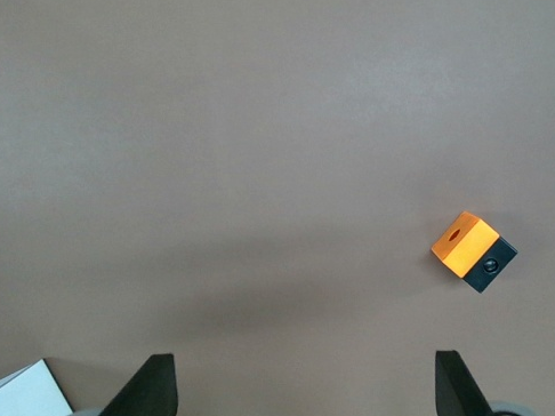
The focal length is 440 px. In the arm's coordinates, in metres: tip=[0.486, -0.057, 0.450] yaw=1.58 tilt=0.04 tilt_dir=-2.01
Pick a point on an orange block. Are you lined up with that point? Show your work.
Orange block: pixel (466, 245)
Going straight down, the gripper lands at: (336, 208)
Gap right in the image ≈ 0.161 m
Gap up in the image ≈ -0.039 m
Image right, in the arm's axes = (cos(yaw), sin(yaw)) = (cos(1.58), sin(1.58)) = (-0.009, 1.000)
Image up, in the arm's axes = (-sin(yaw), cos(yaw)) = (-1.000, -0.009)
Move = gap right * image right + gap up * image up = 0.161 * (-0.009, 1.000) + (-0.039) * (-1.000, -0.009) = (0.038, 0.161) m
Target = tip + move = (0.486, -0.057) + (0.038, 0.161) = (0.524, 0.104) m
Distance to move = sqrt(0.038^2 + 0.161^2) = 0.165 m
Lined up (within 0.02 m)? 0.165 >= 0.02, so no
